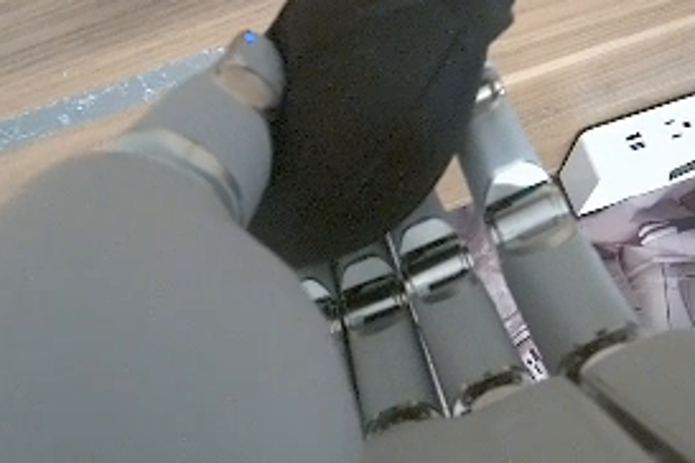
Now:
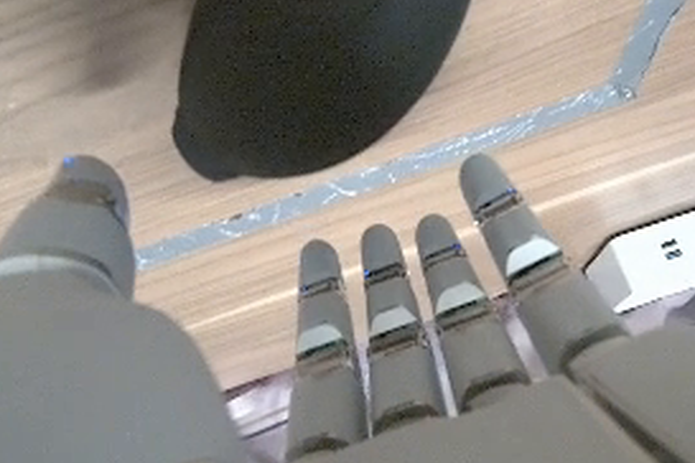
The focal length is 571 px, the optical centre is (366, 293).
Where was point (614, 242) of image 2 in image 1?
[584, 137]
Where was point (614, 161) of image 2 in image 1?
[574, 29]
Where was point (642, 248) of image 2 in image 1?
[610, 140]
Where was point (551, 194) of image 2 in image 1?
[519, 64]
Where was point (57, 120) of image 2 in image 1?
out of view
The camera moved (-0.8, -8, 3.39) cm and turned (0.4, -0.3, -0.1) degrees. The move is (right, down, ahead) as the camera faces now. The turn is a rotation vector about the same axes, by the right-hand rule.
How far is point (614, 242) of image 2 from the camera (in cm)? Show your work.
Same point in image 1: (584, 137)
Lens distortion: small, but non-square pixels can throw off triangulation
Estimated depth ≈ 44.4 cm
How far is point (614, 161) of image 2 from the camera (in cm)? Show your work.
Same point in image 1: (574, 29)
Lens distortion: small, but non-square pixels can throw off triangulation
Estimated depth ≈ 32.3 cm
